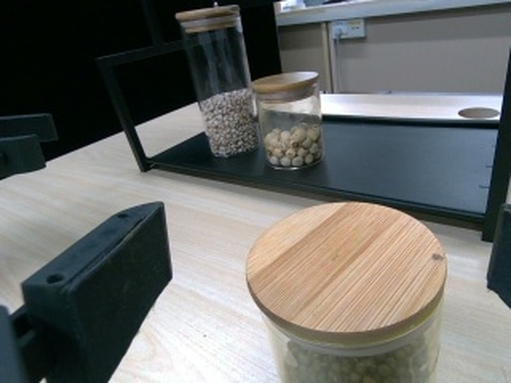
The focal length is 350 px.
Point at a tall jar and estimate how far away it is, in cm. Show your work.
Location: (211, 24)
Edges: (195, 85), (250, 77)
Span in the image = sqrt((250 - 195)^2 + (85 - 77)^2) = 56 px
Real span: about 6.5 cm
Depth = focal length * real span / span in the image = 350 * 6.5 / 56 = 40.6 cm
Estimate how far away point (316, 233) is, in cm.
15.6
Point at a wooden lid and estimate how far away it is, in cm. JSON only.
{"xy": [286, 82], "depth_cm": 34.2}
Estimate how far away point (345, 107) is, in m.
0.606
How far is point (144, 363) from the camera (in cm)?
19.3
